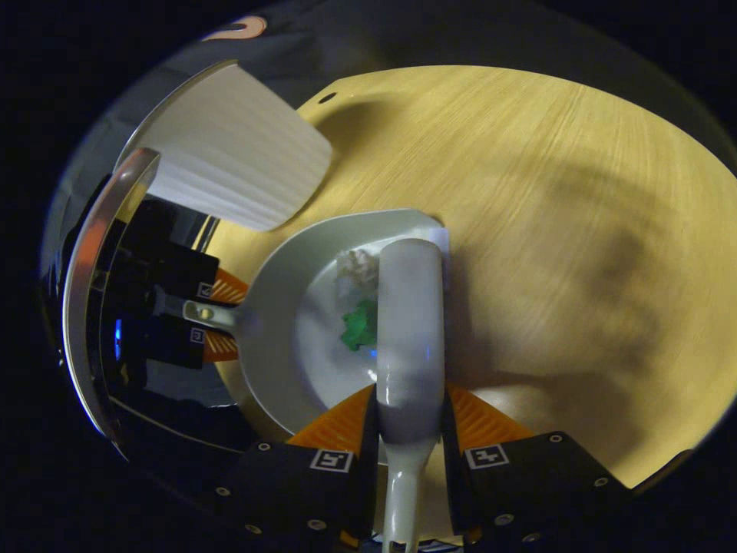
Estimate the distance between the camera and the point at column 411, row 402.
[A] 4.4 inches [B] 3.0 inches
Answer: A
Distance of the broom at column 410, row 322 from the lens?
[A] 4.9 inches [B] 3.0 inches
Answer: A
Say how far the point at column 539, row 149 is from the broom at column 410, row 322.
[A] 8.8 inches [B] 16.4 inches
Answer: A
Quick one: depth of the point at column 570, row 253?
[A] 5.5 inches [B] 10.5 inches
Answer: A
